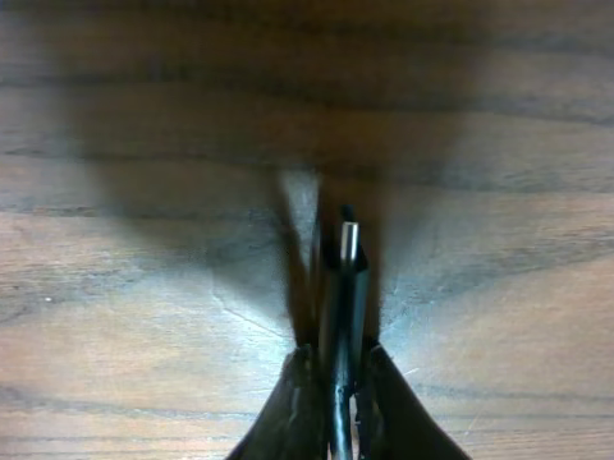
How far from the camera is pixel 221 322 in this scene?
0.087 m

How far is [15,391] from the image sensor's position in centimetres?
10.4

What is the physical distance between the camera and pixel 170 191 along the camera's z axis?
0.211ft

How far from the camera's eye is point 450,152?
2.38 inches

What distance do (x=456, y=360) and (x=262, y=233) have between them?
0.202 ft

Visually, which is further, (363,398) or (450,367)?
(450,367)

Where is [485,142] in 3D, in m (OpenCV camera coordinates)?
(0.026, -0.013, 0.059)

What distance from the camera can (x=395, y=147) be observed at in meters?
0.060

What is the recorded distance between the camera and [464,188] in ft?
0.213

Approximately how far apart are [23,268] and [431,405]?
0.342 feet

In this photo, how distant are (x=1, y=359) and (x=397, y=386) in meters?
0.086

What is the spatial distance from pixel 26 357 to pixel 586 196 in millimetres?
117

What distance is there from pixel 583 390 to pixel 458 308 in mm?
61

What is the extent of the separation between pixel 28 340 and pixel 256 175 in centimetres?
6.6

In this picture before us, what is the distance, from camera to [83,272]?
76 mm

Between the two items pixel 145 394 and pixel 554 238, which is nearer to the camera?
pixel 554 238

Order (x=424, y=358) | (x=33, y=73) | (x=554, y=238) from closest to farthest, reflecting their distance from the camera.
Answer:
(x=33, y=73) < (x=554, y=238) < (x=424, y=358)

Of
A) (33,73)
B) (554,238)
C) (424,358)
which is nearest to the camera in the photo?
(33,73)

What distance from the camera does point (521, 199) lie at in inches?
2.61

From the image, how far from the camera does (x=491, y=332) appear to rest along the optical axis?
0.092 metres

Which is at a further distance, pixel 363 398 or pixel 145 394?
pixel 145 394

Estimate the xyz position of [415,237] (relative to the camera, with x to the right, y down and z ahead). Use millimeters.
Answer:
(19, 1, 72)

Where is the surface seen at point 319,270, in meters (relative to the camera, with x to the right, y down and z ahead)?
(0.002, 0.007, 0.075)
